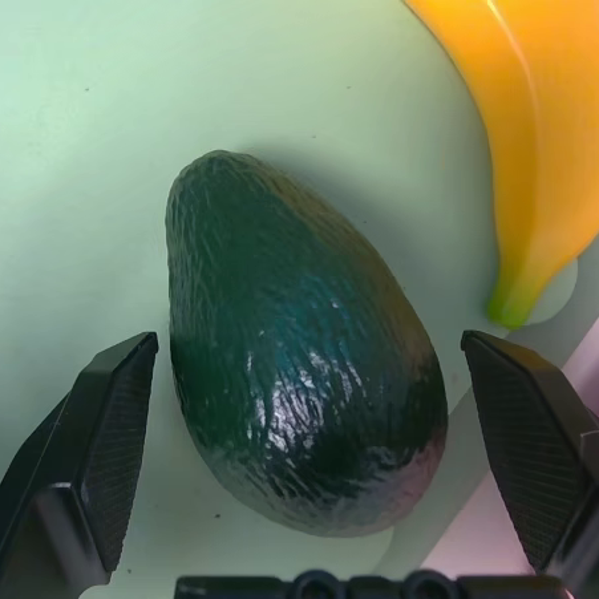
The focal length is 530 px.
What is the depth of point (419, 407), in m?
0.103
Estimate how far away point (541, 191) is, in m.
0.148
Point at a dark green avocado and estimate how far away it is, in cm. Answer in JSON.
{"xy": [308, 381], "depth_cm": 9.8}
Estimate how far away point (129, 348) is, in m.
0.116
